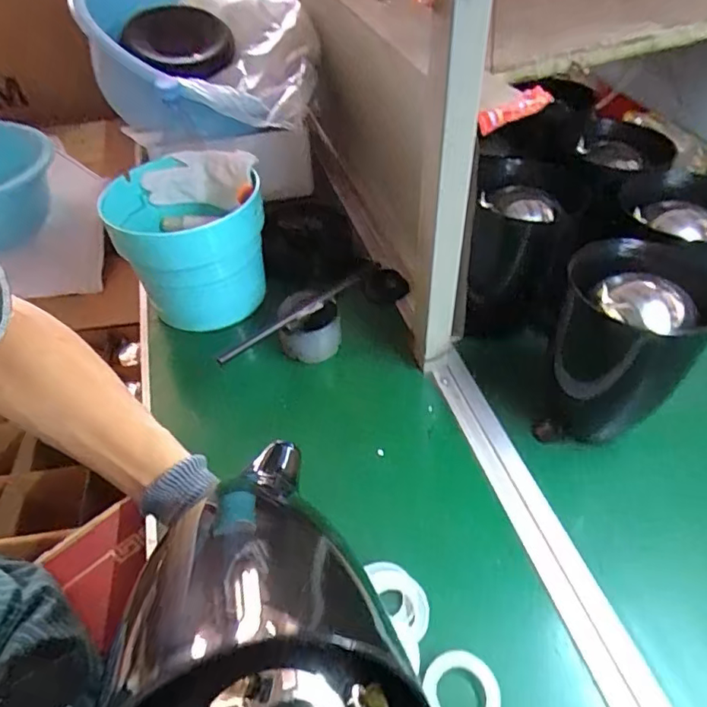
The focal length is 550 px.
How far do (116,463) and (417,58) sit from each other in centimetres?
44.6

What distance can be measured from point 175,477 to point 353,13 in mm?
651

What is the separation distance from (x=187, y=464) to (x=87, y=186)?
1.133m

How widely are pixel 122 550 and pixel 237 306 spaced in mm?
321

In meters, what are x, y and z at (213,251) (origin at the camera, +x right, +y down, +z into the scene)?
(-0.174, -0.127, 0.679)

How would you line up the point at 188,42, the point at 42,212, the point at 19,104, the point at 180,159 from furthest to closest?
the point at 19,104, the point at 42,212, the point at 188,42, the point at 180,159

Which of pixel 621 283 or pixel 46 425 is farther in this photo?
pixel 621 283

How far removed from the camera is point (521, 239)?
58.6 centimetres

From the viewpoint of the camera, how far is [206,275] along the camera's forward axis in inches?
27.13

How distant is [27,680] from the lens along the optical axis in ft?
1.300

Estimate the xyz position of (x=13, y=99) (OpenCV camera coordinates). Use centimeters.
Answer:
(-86.8, -64.9, 139.8)

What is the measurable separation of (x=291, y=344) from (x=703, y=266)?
0.429m

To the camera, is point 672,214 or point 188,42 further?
point 188,42

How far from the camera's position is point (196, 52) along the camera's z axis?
80.9 centimetres

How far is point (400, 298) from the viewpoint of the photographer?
0.752 m

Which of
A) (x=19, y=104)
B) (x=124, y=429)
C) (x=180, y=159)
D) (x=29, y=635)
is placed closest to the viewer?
(x=124, y=429)

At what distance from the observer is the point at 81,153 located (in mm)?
1505

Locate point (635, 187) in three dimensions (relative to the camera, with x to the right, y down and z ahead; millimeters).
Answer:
(322, -189, 624)

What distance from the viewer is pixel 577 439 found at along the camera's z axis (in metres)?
0.576

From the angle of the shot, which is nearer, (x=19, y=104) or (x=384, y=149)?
(x=384, y=149)

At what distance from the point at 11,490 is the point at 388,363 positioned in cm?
60.6

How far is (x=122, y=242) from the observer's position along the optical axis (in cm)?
66.1

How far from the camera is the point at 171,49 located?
83.7cm
